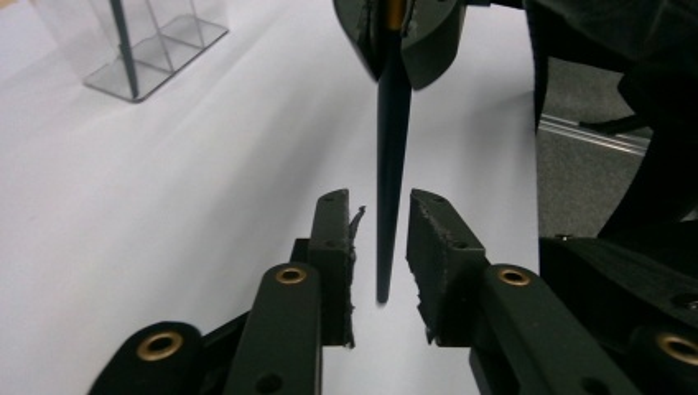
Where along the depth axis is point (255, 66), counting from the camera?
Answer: 31.2 cm
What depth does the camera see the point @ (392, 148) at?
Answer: 10.3 cm
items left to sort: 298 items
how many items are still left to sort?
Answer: 298 items
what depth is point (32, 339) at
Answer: 17.4 cm
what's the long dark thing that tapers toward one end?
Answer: a thin dark stick or handle
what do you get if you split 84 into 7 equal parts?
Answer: each part is 12.
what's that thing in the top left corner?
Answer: a clear plastic container with dividers
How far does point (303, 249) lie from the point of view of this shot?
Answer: 9.0 cm
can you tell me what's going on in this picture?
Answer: a dark tapered stick is held by a black gripper over a white surface, with its lower end between the open jaws of another gripper, and a clear container sits off to the side.
